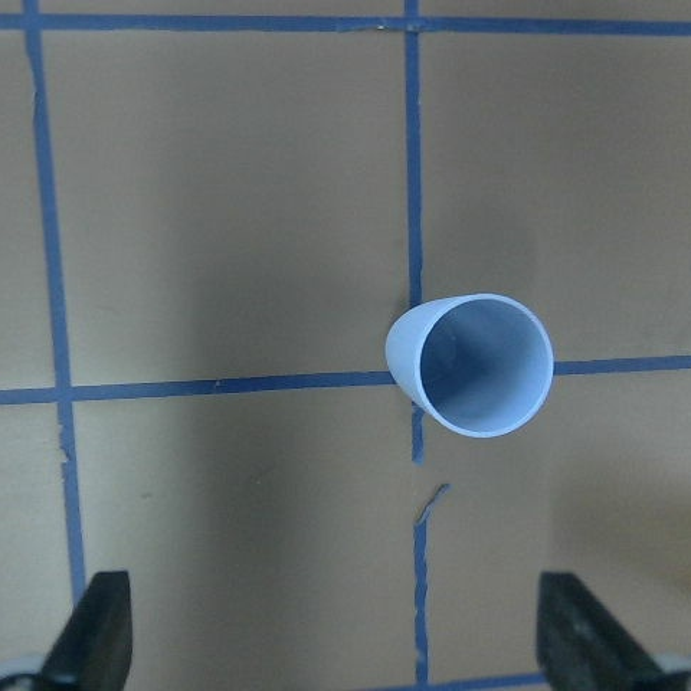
To line the gripper up with the cup near (470, 356), it should move 12.2 cm right and 1.6 cm up.
The forward distance from the fingertips along the approach axis to the cup near (470, 356) is 31.8 cm.
